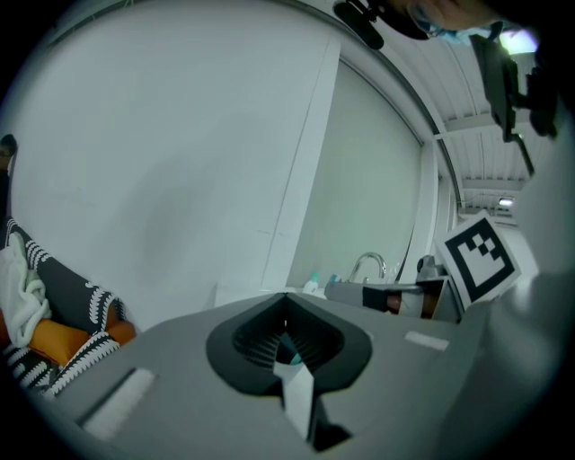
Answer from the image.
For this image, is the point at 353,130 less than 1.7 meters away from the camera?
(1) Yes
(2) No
(1)
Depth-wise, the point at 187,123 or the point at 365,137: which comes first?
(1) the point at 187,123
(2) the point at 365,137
(1)
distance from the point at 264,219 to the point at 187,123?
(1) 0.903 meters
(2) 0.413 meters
(2)
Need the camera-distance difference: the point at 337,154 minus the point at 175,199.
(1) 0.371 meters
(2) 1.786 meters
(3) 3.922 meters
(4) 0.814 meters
(1)
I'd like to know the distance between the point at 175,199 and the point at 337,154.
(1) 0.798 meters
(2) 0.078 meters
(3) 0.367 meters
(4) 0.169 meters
(1)
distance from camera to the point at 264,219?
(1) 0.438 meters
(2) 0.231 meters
(1)
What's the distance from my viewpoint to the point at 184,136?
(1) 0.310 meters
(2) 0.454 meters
(1)
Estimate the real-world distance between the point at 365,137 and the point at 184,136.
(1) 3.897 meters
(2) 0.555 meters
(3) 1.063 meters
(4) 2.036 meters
(3)
